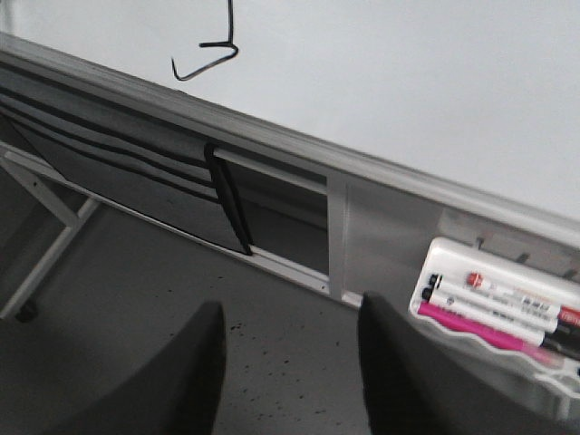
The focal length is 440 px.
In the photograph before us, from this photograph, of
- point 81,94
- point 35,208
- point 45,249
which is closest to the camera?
point 81,94

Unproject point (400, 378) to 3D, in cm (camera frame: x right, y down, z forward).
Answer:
(2.0, 3.1, 8.2)

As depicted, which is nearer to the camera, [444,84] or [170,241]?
[444,84]

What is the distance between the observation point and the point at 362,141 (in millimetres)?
320

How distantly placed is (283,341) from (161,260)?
400 millimetres

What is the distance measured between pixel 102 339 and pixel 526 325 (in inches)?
40.05

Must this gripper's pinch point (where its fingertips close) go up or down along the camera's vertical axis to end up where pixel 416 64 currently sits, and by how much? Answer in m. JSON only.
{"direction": "up", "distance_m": 0.122}

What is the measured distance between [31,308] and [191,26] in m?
1.086

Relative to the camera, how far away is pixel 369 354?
0.104m

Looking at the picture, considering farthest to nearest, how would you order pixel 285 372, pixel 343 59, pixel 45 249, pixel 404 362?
pixel 45 249
pixel 285 372
pixel 343 59
pixel 404 362

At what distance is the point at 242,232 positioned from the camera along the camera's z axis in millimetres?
649

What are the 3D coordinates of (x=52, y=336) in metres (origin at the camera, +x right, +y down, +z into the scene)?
(-0.611, 0.326, 1.133)

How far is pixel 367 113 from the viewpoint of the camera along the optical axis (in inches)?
12.17

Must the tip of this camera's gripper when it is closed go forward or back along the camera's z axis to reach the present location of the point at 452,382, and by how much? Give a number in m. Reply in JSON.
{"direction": "back", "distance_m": 0.043}

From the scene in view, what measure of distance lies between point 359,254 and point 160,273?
792 millimetres

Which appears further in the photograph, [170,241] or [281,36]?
[170,241]

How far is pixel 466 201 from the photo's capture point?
0.304m

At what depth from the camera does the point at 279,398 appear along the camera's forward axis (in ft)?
3.306

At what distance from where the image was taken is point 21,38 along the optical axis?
1.365 feet

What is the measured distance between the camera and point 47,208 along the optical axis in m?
1.147

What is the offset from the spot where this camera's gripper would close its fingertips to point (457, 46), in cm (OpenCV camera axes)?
(9.7, -12.8, 15.0)

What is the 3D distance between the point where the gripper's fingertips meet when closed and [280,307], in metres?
1.022

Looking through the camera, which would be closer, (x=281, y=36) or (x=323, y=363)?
(x=281, y=36)

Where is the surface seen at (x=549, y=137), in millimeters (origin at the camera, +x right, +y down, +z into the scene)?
(153, -42, 268)

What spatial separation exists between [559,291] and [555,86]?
22.9 centimetres

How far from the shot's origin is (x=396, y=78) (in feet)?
0.952

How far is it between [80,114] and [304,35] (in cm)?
36.2
